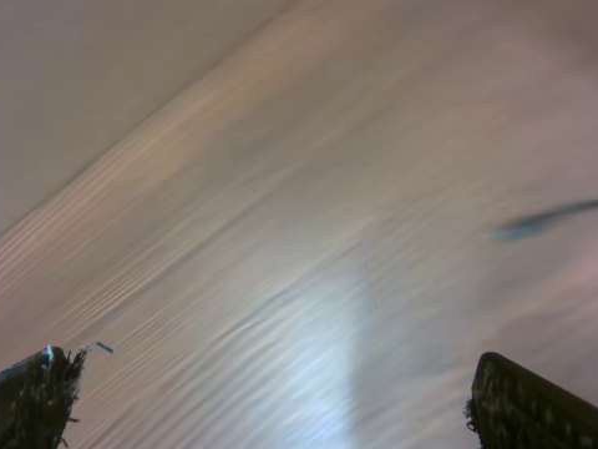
Quick one: depth of point (246, 91) in meters? No need to be exact.
=> roughly 0.43 m
Give me the range from the camera to point (383, 351). (Unit: meters) No need to be exact.
=> roughly 0.32 m
Tell me the distance between the camera and point (328, 76). (Unit: meters) No need to be exact.
=> roughly 0.41 m
